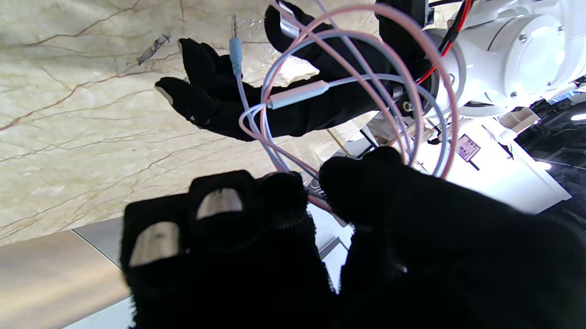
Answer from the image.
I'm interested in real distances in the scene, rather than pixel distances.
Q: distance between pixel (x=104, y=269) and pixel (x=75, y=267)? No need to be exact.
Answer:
approximately 4 centimeters
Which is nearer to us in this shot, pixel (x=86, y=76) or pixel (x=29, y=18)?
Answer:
pixel (x=29, y=18)
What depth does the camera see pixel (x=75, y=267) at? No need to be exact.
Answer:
approximately 40 centimeters
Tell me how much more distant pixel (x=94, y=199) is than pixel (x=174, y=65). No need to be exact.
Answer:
approximately 10 centimeters
